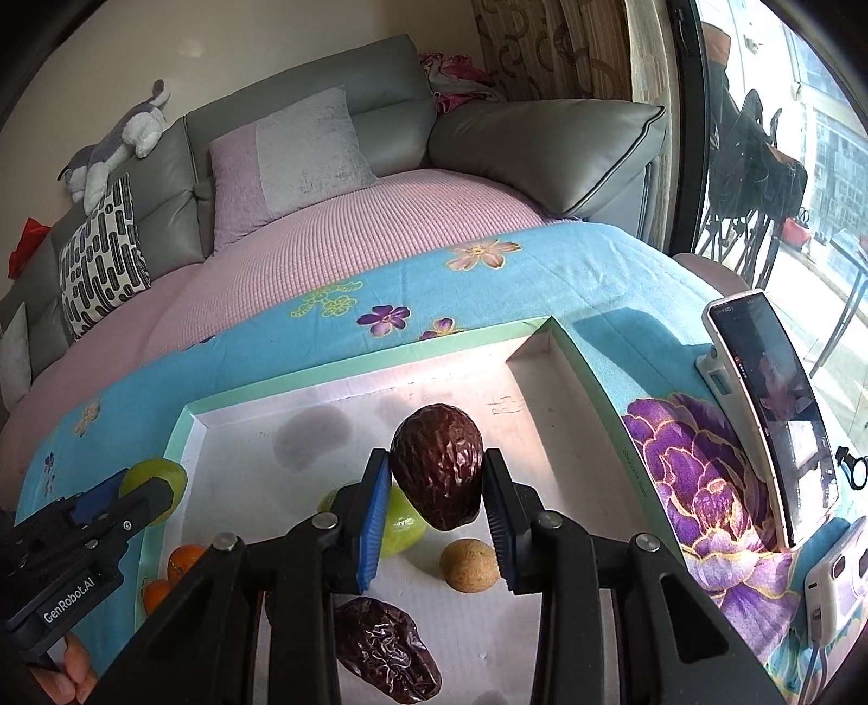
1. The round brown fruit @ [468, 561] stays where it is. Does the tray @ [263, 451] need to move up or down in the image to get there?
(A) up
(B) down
B
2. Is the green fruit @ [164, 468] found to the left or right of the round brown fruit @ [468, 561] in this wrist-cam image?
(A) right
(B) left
B
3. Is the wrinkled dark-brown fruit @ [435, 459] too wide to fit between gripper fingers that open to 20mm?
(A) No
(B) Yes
B
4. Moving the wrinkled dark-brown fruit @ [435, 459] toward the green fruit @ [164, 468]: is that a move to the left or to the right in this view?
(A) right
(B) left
B
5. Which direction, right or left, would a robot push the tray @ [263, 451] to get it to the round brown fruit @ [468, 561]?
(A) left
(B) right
B
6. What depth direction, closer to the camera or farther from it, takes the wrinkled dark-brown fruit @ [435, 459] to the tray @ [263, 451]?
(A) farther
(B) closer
A
